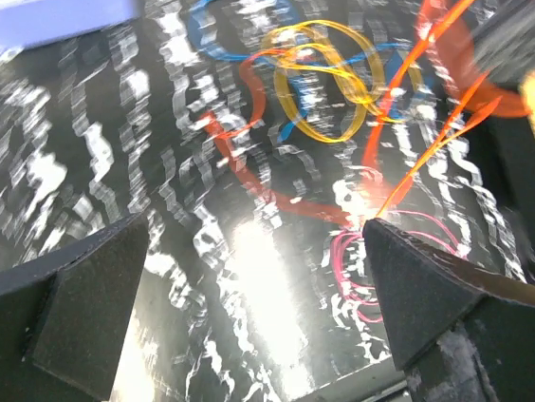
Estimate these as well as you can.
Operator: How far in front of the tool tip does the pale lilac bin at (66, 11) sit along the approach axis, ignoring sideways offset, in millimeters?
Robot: Around 260 millimeters forward.
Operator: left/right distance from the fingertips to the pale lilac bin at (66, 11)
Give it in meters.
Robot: It comes to 0.19 meters to the left.
